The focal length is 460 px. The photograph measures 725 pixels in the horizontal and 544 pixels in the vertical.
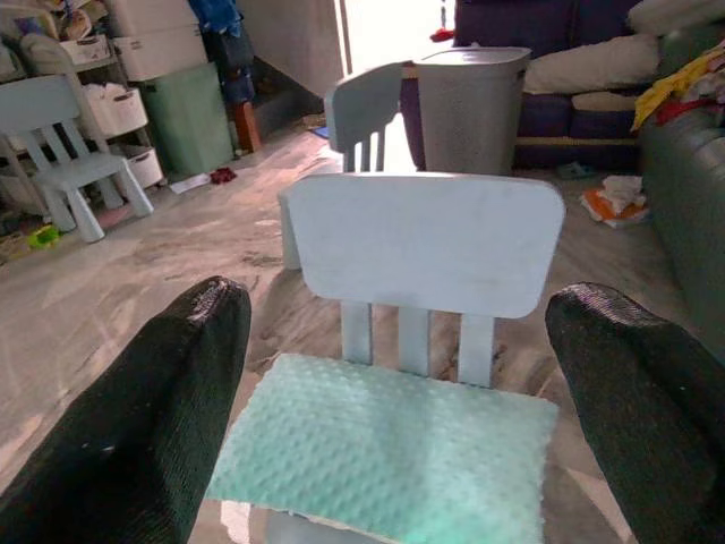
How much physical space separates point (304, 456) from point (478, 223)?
1.193ft

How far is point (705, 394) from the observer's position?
2.46 inches

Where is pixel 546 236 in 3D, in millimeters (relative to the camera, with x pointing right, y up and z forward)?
(219, 38, 561)

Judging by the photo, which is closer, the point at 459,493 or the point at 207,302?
the point at 207,302

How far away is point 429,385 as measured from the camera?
2.097 ft

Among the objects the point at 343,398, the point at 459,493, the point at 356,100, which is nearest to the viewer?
the point at 459,493

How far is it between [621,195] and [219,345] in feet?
5.90

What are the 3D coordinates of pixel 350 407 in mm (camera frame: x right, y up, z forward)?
(-20, -186, 616)

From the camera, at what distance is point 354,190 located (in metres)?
0.62

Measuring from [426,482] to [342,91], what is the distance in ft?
3.05

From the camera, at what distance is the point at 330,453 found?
0.57 metres

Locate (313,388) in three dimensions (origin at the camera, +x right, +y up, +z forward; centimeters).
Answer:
(-7.4, -17.0, 65.4)

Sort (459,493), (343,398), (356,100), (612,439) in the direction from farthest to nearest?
(356,100) > (343,398) > (459,493) > (612,439)

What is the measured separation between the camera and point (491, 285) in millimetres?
601

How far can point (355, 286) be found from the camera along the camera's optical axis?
66.3 centimetres

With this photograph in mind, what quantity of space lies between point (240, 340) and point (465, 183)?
1.679ft

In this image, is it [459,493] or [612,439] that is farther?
[459,493]

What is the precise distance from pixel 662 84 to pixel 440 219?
127.7 cm

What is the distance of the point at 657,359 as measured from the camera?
69 millimetres

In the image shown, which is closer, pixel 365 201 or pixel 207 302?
pixel 207 302

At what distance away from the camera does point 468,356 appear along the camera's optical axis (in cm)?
65.9

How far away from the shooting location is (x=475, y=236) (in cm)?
58.7

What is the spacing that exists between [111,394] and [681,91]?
5.534 feet
